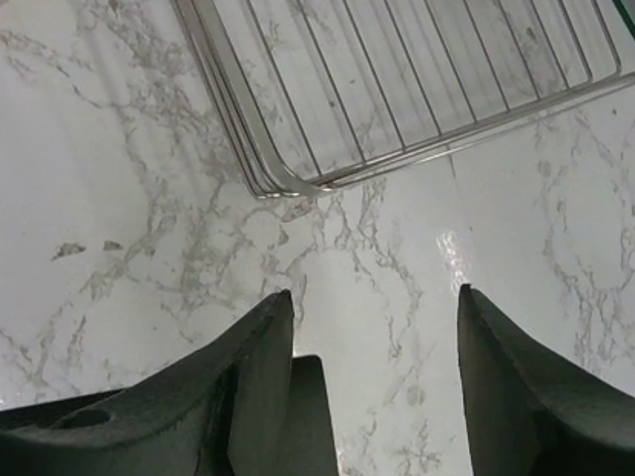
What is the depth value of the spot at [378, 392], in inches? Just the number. 14.3
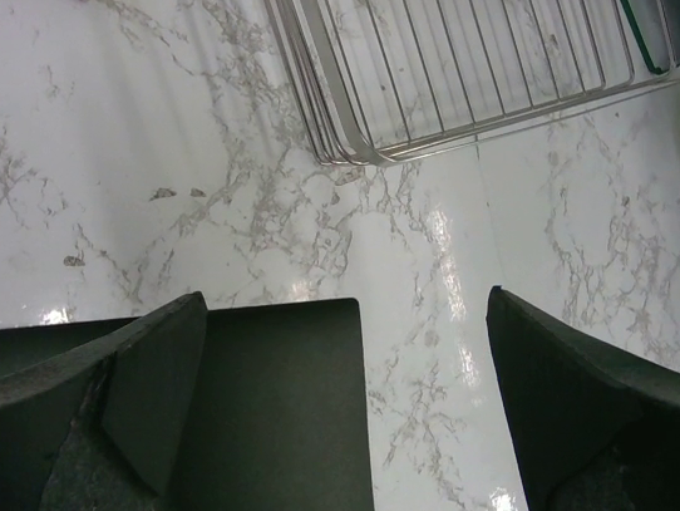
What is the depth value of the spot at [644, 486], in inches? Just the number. 2.7
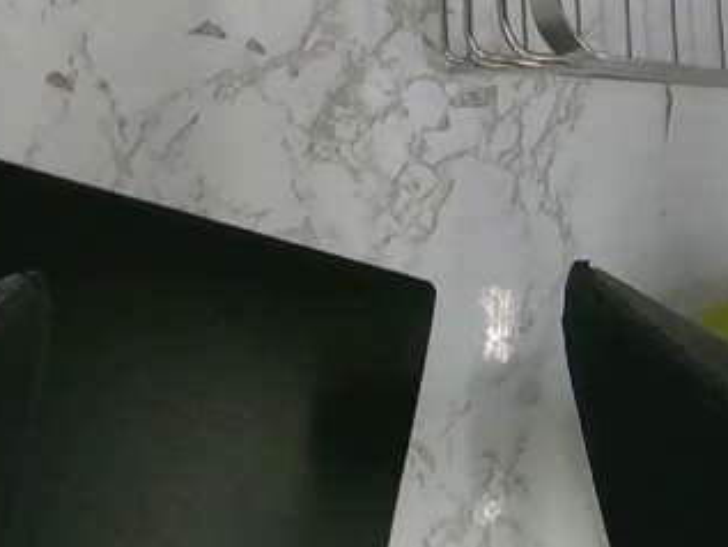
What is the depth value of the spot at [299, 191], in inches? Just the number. 14.5
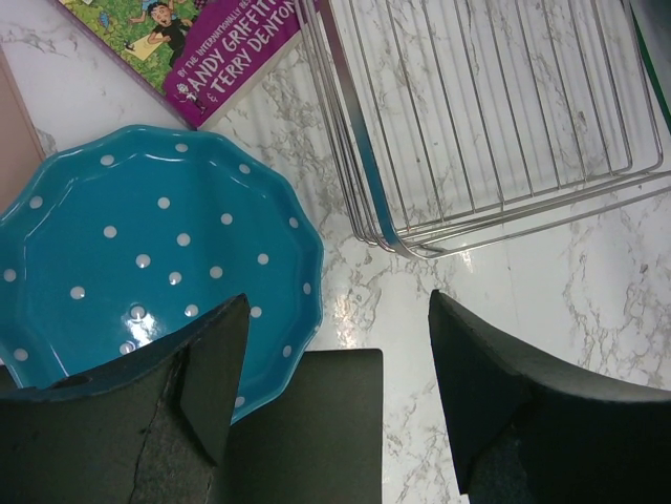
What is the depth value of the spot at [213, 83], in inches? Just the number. 10.5
